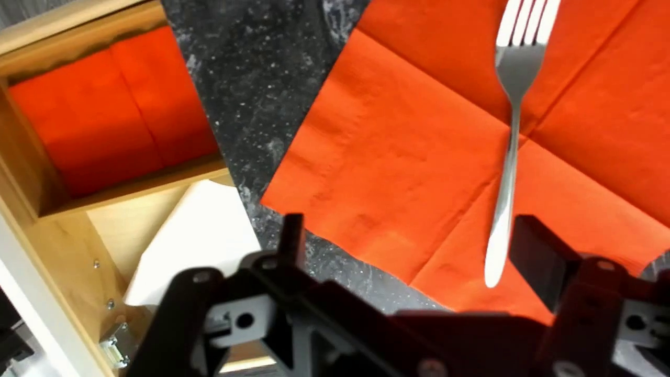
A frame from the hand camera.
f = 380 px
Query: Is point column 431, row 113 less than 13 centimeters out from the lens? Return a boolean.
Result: False
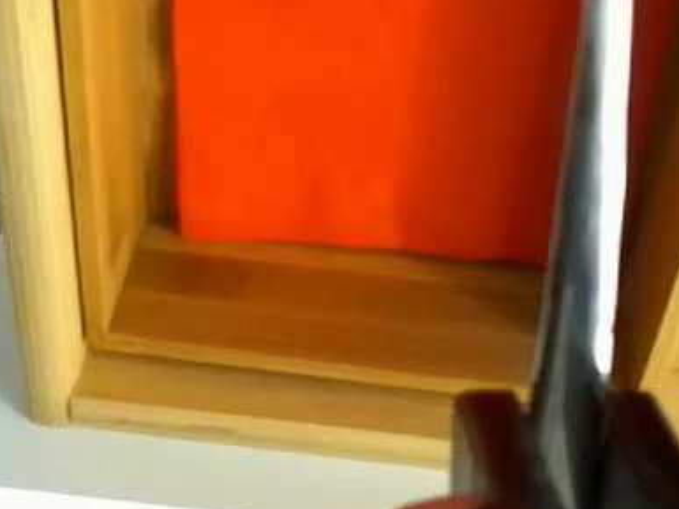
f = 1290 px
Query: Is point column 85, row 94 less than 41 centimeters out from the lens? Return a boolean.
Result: True
